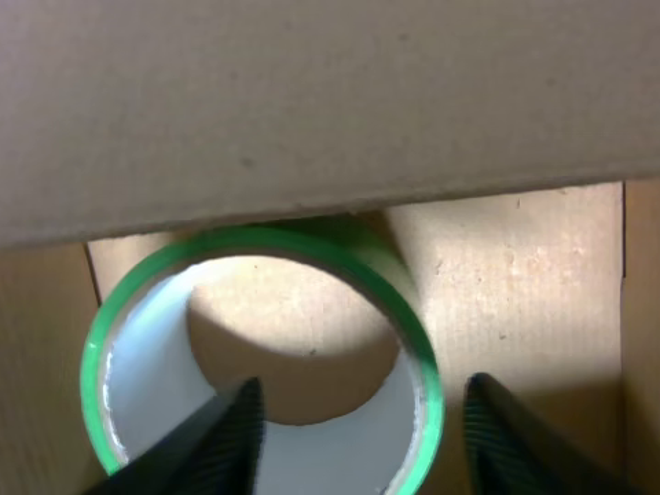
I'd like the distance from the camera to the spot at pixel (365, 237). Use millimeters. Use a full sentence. The distance from the camera to the spot at pixel (365, 237) is 133 mm.
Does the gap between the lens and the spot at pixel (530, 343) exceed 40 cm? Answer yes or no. no
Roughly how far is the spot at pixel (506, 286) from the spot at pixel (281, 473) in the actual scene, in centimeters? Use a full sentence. The estimated distance from the spot at pixel (281, 473) to the spot at pixel (506, 286) is 9.8 cm.
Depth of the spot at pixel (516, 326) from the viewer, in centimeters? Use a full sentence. Looking through the camera, the spot at pixel (516, 326) is about 15.5 cm away.
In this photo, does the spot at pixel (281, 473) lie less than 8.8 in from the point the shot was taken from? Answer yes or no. yes
